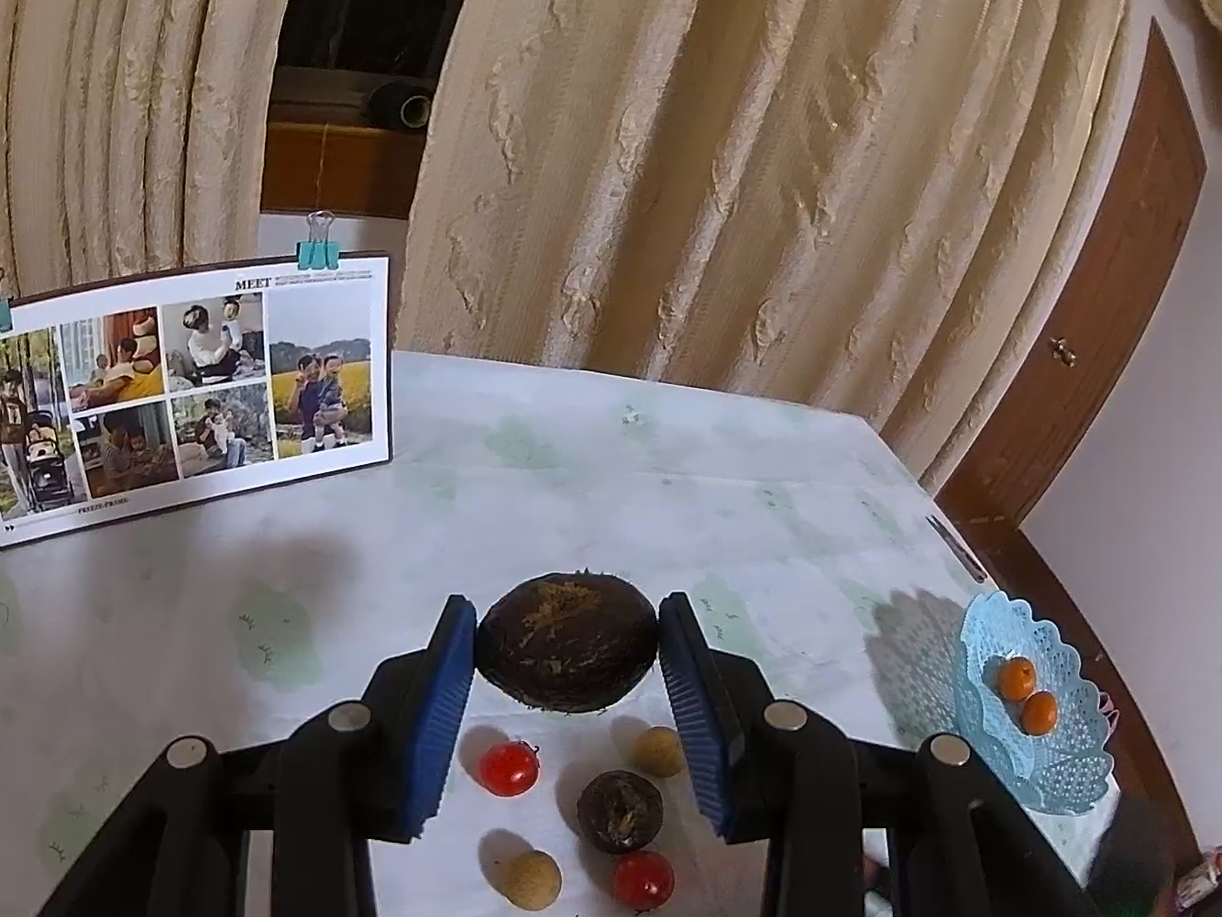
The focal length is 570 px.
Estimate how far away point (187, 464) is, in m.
0.284
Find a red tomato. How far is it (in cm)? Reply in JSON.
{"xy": [509, 767], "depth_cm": 22.1}
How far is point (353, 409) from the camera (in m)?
0.345
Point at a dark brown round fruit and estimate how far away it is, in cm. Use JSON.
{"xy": [565, 644], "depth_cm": 11.2}
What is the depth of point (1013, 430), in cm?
140.2
